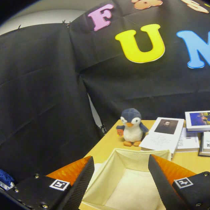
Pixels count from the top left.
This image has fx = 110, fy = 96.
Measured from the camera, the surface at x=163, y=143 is 403 millimetres away.
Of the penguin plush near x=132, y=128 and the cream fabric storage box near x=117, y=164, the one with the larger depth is the penguin plush.
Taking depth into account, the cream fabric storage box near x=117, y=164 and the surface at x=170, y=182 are 331 millimetres apart.
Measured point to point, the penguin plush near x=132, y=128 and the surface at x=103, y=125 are 768 millimetres apart.
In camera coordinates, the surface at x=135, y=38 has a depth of 623 millimetres.
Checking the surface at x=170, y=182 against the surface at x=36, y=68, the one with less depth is the surface at x=170, y=182.
